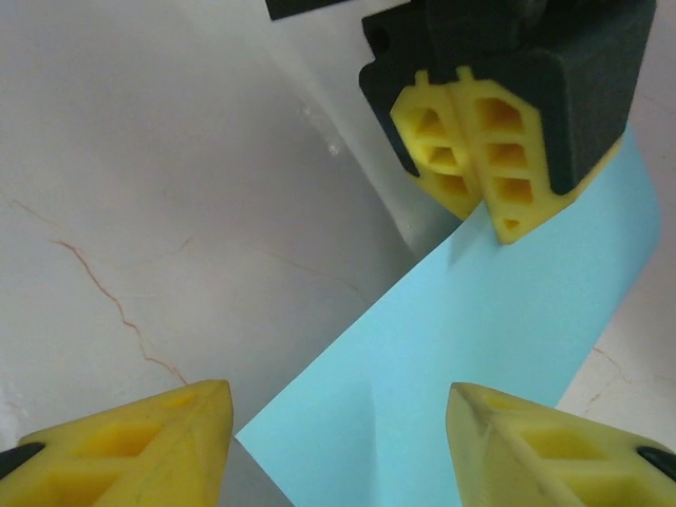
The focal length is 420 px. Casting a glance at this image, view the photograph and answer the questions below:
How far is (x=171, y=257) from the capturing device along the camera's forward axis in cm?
14.4

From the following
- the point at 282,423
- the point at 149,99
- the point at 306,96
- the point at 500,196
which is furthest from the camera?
the point at 306,96

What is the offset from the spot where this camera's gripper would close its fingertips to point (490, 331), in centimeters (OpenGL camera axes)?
(4.8, 0.9, -3.7)

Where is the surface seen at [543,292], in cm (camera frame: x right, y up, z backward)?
(7.4, -1.4, -14.7)

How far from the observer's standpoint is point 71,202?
0.464 feet

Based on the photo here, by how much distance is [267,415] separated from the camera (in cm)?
9.3

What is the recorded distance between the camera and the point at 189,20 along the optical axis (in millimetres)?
179

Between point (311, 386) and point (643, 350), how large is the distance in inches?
6.56

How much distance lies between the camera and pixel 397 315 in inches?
4.60

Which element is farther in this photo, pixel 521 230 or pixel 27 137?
pixel 27 137

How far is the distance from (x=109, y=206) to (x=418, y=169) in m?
0.106

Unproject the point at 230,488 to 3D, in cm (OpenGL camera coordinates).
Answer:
(-3.2, -7.2, -12.6)

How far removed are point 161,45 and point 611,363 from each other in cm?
23.3

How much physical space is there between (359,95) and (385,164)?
0.036 metres

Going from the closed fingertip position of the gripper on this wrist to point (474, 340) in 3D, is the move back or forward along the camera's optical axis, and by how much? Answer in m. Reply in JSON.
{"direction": "forward", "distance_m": 0.034}

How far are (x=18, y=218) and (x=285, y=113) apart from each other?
104 millimetres

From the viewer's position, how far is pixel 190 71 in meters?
0.171

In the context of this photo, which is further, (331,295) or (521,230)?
(331,295)

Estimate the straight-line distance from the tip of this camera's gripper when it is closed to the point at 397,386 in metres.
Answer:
0.024

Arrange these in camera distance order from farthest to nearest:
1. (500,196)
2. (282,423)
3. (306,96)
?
(306,96), (500,196), (282,423)

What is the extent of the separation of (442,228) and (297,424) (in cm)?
11.0

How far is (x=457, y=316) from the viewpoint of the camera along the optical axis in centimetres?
12.6

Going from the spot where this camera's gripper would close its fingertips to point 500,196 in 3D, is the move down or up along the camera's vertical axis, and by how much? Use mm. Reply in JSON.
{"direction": "up", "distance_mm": 49}

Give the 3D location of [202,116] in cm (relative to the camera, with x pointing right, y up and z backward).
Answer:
(-5.3, 5.5, -16.5)

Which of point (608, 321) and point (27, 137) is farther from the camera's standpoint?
point (608, 321)

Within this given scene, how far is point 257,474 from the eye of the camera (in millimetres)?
129

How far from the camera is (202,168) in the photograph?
6.21 inches
